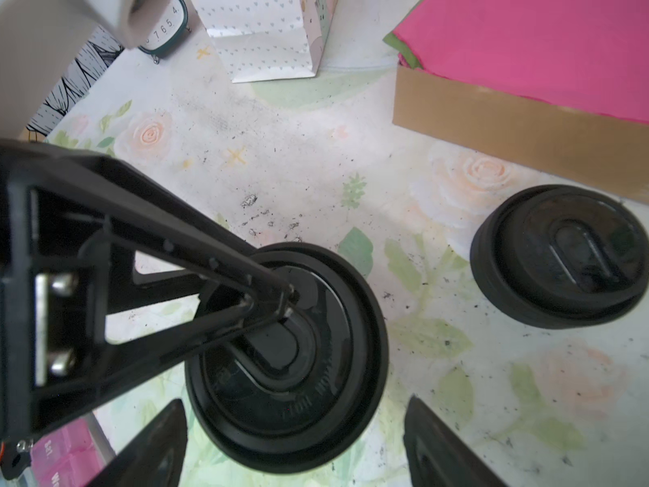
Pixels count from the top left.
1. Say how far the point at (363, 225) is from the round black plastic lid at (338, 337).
157 millimeters
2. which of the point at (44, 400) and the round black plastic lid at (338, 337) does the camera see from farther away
The round black plastic lid at (338, 337)
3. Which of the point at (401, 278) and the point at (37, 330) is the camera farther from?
The point at (401, 278)
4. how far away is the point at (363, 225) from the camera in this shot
250 millimeters
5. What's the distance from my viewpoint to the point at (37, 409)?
59 millimeters
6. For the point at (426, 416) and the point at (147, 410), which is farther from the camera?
The point at (147, 410)
